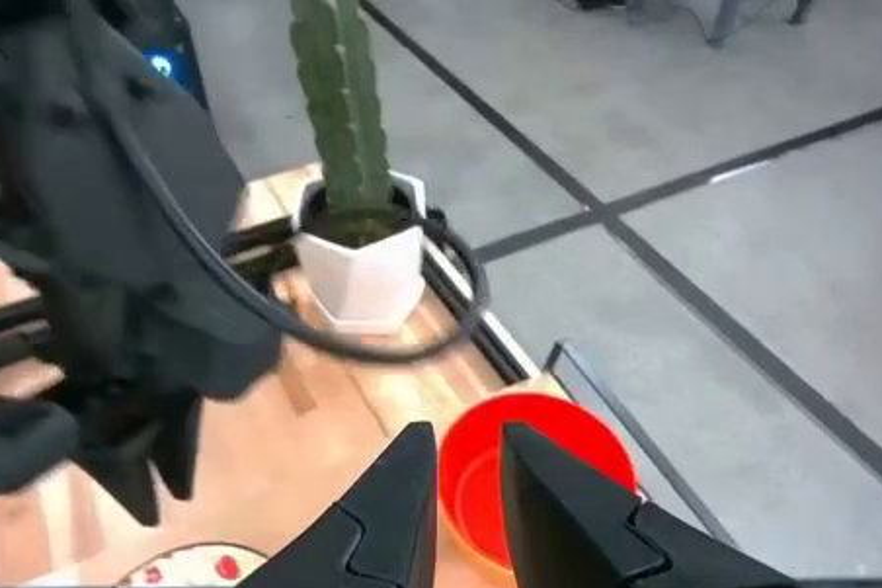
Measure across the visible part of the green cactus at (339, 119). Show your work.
Actual size ≈ 5.8 cm
Endpoints: (313, 125), (378, 112)
Apparent size = √((378 − 313)² + (125 − 112)²) = 66 px
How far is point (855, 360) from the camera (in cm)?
184.4
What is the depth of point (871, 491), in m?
1.575
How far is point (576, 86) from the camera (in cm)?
281.6
